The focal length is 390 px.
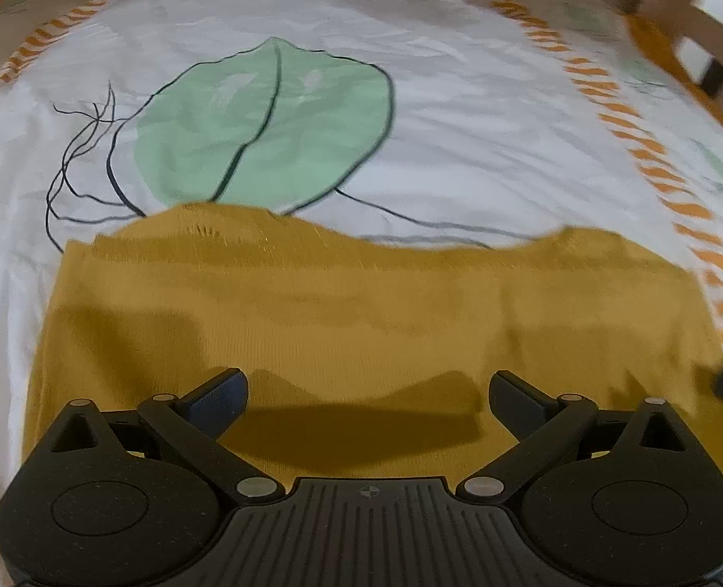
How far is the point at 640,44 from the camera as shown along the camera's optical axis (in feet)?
1.917

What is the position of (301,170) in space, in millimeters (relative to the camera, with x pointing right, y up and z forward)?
(-37, 75, 227)

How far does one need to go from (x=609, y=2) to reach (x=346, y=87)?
97.7 cm

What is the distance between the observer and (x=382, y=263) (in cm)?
18.4

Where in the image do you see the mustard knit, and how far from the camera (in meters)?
(322, 313), 0.167 meters

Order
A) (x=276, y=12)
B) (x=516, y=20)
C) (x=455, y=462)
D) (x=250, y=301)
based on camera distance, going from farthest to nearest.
(x=516, y=20) → (x=276, y=12) → (x=250, y=301) → (x=455, y=462)

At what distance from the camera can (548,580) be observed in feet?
0.123

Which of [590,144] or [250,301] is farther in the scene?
[590,144]

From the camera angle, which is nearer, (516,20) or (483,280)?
(483,280)

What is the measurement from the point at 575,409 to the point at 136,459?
103mm

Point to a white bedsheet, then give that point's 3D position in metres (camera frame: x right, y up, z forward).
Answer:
(451, 112), at (0.072, 0.145, 0.278)

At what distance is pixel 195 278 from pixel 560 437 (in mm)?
162

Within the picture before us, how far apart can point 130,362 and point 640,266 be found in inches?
11.59

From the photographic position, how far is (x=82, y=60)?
0.292m

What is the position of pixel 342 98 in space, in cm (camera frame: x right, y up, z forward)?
(-1.6, 15.2, 27.4)

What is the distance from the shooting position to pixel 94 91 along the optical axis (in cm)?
26.4

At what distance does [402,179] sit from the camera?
0.744 ft

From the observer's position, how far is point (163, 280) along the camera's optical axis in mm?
169

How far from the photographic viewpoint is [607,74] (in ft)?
1.362
